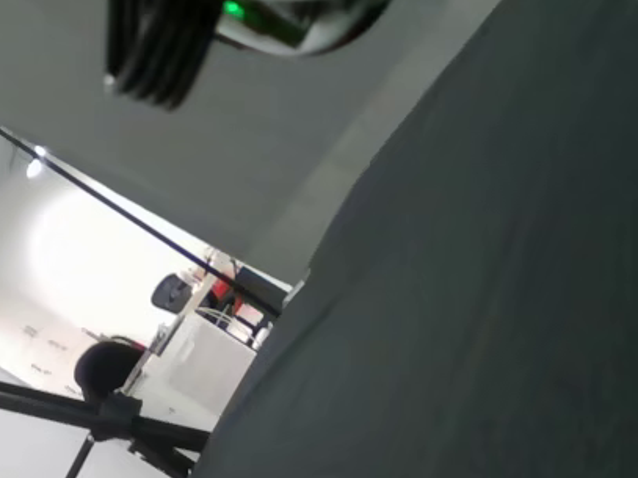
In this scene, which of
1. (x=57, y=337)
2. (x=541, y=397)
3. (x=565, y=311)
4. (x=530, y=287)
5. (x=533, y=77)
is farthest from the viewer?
(x=57, y=337)

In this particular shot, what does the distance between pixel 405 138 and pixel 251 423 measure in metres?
0.31

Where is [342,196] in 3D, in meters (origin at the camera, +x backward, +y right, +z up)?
(-2.183, 0.053, 0.096)

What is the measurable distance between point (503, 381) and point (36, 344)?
258.21 inches

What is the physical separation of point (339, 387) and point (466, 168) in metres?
0.13

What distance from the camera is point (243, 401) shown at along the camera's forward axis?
2.286ft

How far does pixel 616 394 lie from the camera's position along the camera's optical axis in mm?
191

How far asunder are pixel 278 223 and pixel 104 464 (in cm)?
102.9

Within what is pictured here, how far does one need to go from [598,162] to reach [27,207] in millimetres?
6840

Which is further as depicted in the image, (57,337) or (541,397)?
(57,337)

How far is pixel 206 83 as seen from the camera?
81.02 inches

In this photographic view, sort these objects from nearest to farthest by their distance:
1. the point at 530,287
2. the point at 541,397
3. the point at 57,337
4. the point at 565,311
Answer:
1. the point at 541,397
2. the point at 565,311
3. the point at 530,287
4. the point at 57,337

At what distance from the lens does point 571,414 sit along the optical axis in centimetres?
20.4

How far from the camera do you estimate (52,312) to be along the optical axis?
655.8cm

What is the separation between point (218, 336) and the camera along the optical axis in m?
2.81

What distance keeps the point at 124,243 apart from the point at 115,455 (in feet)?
13.48

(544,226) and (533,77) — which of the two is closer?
(544,226)

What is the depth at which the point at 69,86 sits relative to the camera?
7.127 feet

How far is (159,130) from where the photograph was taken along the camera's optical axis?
2.19 metres

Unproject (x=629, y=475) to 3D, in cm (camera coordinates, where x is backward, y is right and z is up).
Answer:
(-16.8, 5.4, -4.1)

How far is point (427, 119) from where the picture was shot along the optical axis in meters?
0.75

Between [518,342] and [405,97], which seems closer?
[518,342]

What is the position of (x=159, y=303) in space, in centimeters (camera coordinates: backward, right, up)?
(-637.4, -107.4, -43.2)
